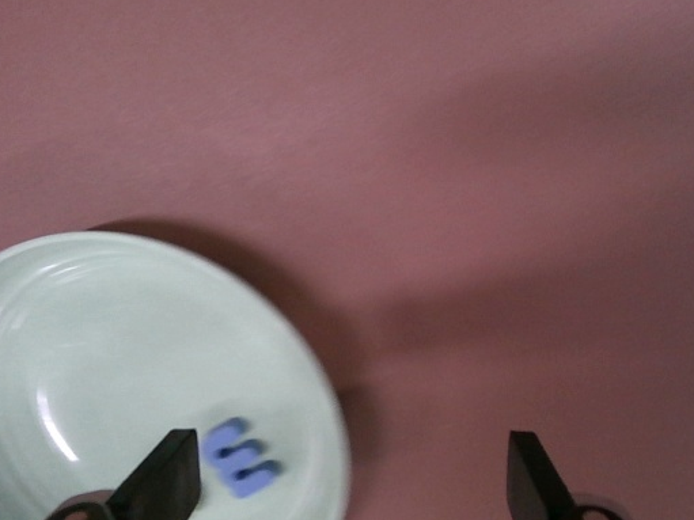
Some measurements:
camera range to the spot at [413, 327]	0.230 m
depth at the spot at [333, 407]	0.214 m
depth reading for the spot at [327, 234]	0.226 m
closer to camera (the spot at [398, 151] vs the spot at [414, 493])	the spot at [398, 151]
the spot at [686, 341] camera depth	0.211 m
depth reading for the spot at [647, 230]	0.203 m
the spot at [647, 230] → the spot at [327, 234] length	0.131 m
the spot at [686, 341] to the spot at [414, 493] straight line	0.141 m
